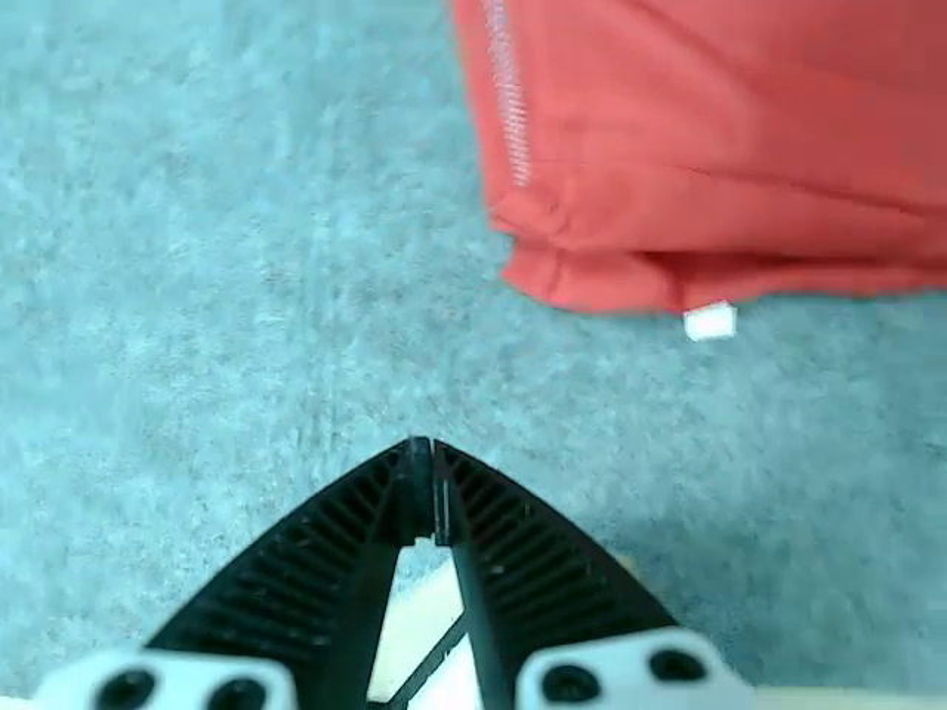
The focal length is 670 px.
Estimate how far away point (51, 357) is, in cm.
25.4
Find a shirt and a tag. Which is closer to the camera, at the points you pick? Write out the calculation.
Shirt: at (710, 133), depth ~ 20.4 cm
Tag: at (710, 320), depth ~ 23.5 cm
Comparison: 20.4 < 23.5
Closer: shirt
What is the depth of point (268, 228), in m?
0.239
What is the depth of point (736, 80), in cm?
20.5
